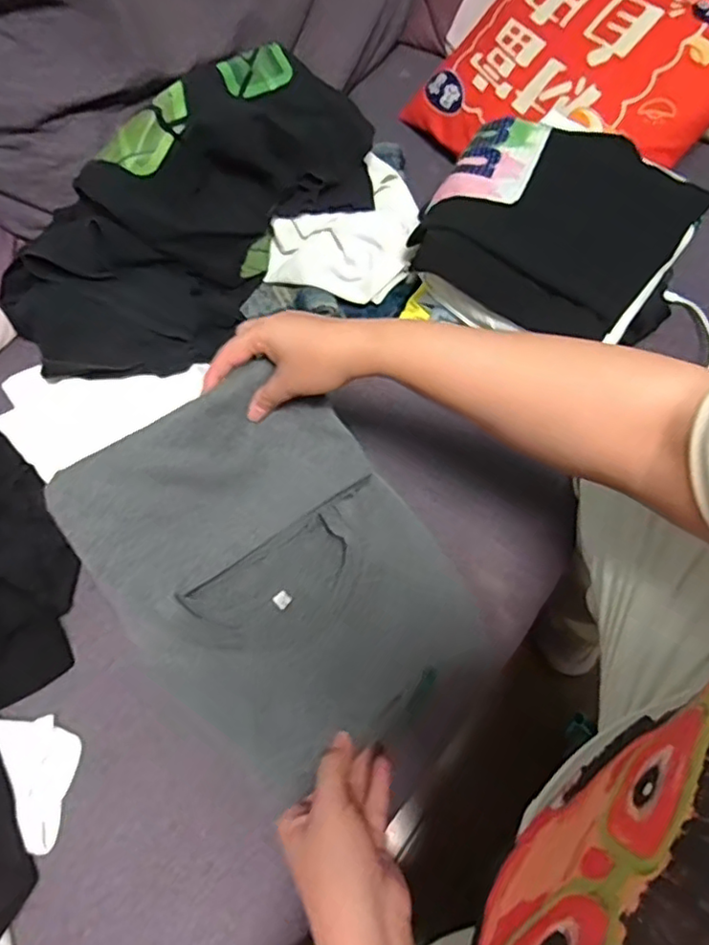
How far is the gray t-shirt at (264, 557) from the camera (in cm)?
51.9
